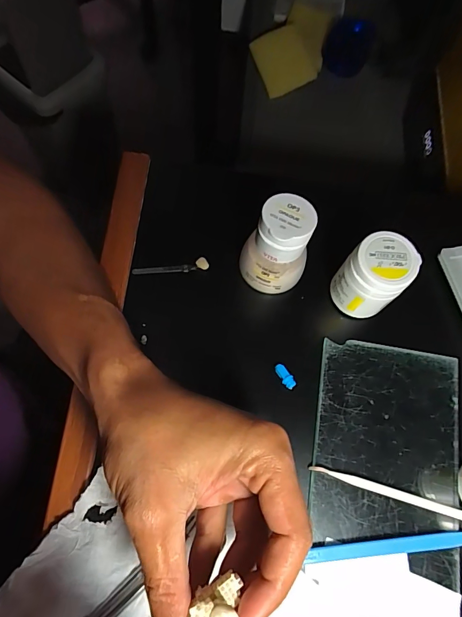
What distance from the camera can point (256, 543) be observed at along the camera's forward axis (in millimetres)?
182

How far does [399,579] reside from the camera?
0.23 metres

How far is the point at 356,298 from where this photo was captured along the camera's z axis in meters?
0.28

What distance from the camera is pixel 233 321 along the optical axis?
1.074ft

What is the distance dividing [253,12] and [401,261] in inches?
32.63

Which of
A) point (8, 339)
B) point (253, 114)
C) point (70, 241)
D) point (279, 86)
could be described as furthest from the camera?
point (253, 114)

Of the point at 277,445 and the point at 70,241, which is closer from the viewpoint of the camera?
the point at 277,445

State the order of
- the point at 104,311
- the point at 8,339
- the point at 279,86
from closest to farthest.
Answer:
the point at 104,311 → the point at 8,339 → the point at 279,86

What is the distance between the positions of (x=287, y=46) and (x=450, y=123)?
0.951 feet

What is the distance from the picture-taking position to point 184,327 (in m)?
0.33

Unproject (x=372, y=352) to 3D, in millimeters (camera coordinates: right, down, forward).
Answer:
(106, 37, 292)

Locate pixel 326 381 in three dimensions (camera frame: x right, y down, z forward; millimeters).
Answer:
(70, 57, 280)

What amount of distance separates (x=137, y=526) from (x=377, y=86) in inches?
29.68

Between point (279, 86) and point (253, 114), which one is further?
point (253, 114)

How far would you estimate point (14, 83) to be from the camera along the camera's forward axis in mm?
969

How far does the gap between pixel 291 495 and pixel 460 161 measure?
507mm

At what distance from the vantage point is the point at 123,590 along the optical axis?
21.3cm

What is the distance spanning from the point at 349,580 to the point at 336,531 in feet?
0.10

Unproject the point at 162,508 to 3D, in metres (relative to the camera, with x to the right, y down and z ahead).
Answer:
(-0.030, 0.089, 0.154)

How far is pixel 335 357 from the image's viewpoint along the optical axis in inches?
11.30

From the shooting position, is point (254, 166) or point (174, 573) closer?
point (174, 573)

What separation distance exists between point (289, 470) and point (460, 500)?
0.17m

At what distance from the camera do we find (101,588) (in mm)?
212
